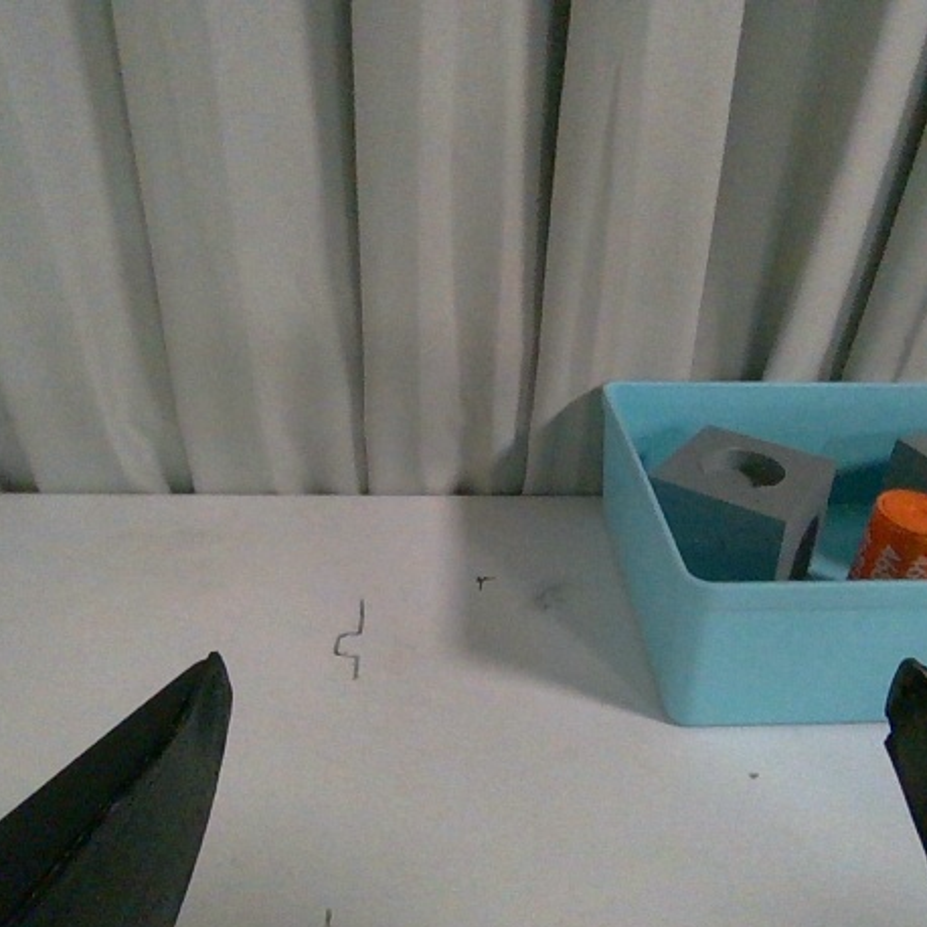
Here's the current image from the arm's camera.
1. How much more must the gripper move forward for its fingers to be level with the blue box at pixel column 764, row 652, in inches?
9.1 in
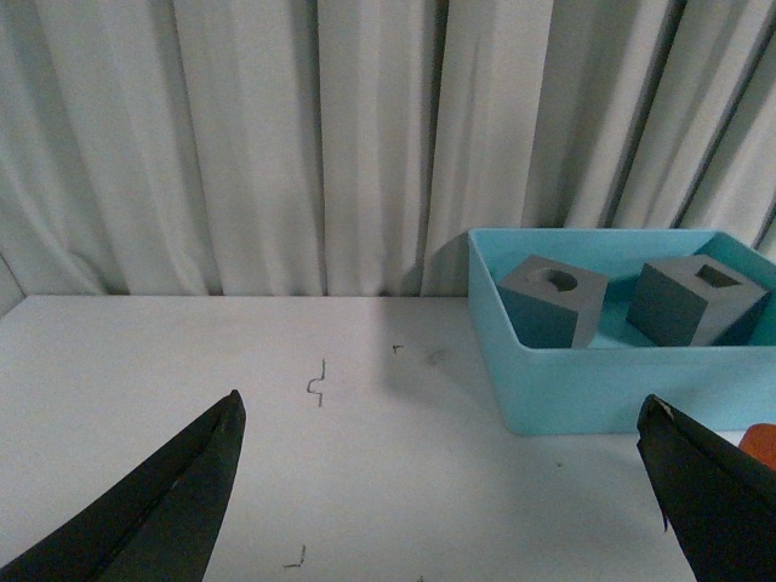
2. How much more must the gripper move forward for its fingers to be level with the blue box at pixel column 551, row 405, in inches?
9.2 in
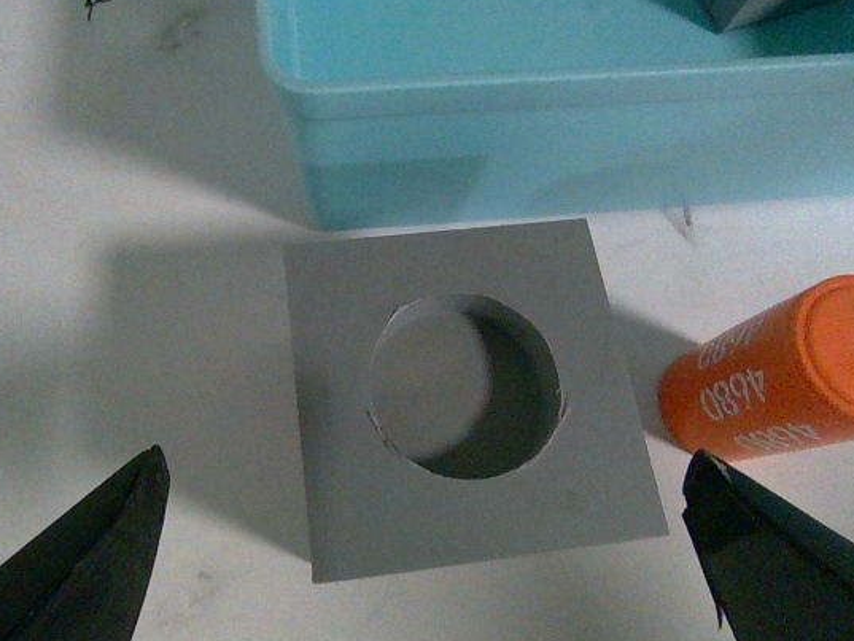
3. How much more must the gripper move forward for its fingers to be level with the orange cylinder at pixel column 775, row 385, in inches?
2.9 in
